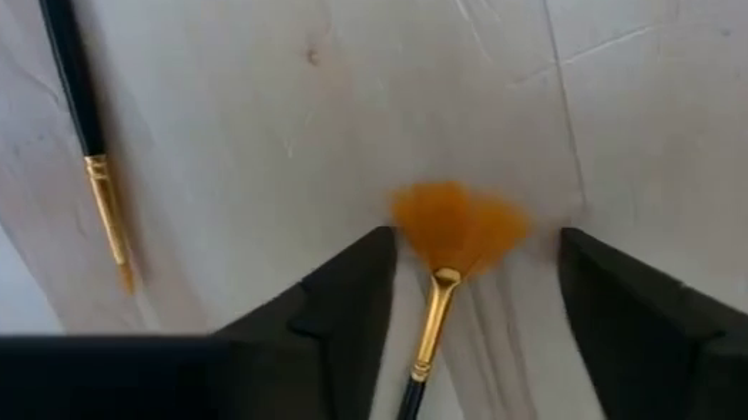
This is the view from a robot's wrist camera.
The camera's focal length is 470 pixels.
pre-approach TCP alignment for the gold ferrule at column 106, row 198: 8.2 cm to the left / 1.4 cm up
